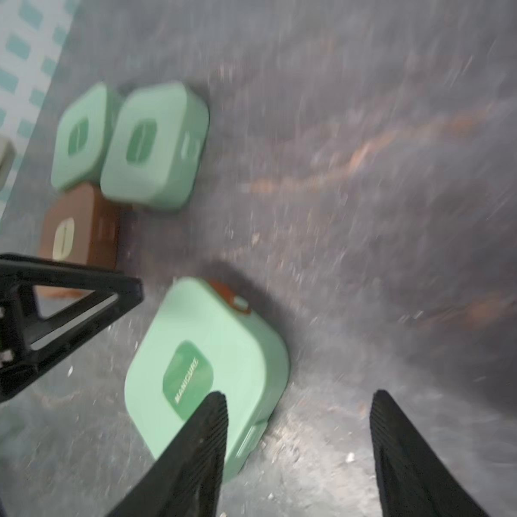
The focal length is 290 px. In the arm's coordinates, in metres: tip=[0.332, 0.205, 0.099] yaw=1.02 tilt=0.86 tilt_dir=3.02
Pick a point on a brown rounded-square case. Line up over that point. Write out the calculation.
Brown rounded-square case: pixel (80, 238)
Going straight down, the gripper lands at: (366, 387)
Gap right in the image: about -0.277 m
Gap up in the image: about 0.117 m
Image right, in the arm's axes = (cos(yaw), sin(yaw)) = (cos(1.02), sin(1.02)) = (0.523, 0.852)
Image up, in the arm's axes = (-sin(yaw), cos(yaw)) = (-0.852, 0.523)
Move = gap right * image right + gap up * image up = -0.277 * (0.523, 0.852) + 0.117 * (-0.852, 0.523) = (-0.245, -0.175) m
Goal = tip + move = (0.332, 0.205) + (-0.245, -0.175) = (0.087, 0.030) m
Distance to move = sqrt((-0.245)^2 + (-0.175)^2) = 0.301 m
Already lined up (within 0.02 m)? 0.301 >= 0.02, so no
